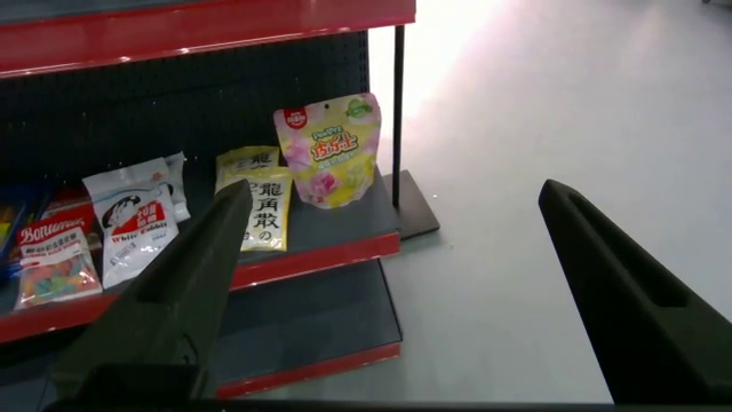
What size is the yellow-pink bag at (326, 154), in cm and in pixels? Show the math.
True span ~ 15.9 cm
Edges: (288, 163), (377, 144)
Span in pixels = sqrt((377 - 288)**2 + (163 - 144)**2) = 91 px
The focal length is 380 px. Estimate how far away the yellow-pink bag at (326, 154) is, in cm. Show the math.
Depth = focal length * true span / span in pixels = 380 * 15.9 / 91 = 66.4 cm
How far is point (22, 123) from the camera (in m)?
0.674
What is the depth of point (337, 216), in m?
0.708
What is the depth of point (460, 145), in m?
1.530
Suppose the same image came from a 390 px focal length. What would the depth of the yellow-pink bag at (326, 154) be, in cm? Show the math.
Depth = focal length * true span / span in pixels = 390 * 15.9 / 91 = 68.1 cm
